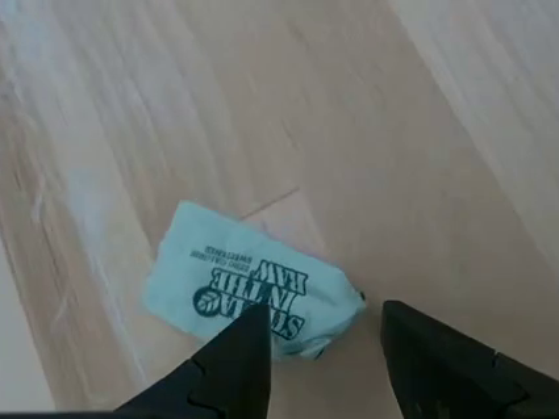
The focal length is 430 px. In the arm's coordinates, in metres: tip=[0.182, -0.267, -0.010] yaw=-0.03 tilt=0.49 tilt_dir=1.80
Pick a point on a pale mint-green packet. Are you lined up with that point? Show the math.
Pale mint-green packet: at (224, 269)
Spot straight below the gripper: (325, 313)
Offset right in the image ≈ -0.028 m
Offset up in the image ≈ 0.012 m
Image right, in the arm's axes = (cos(yaw), sin(yaw)) = (cos(-0.03), sin(-0.03)) = (1.000, -0.030)
Image up, in the arm's axes = (-sin(yaw), cos(yaw)) = (0.030, 1.000)
Move = offset right · image right + offset up · image up = -0.028 · (1.000, -0.030) + 0.012 · (0.030, 1.000) = (-0.028, 0.013) m
Target = tip + move = (0.182, -0.267) + (-0.028, 0.013) = (0.154, -0.254) m
Distance to move = √((-0.028)² + 0.013²) = 0.031 m
Lined up (within 0.02 m)? 0.031 ≥ 0.02, so no
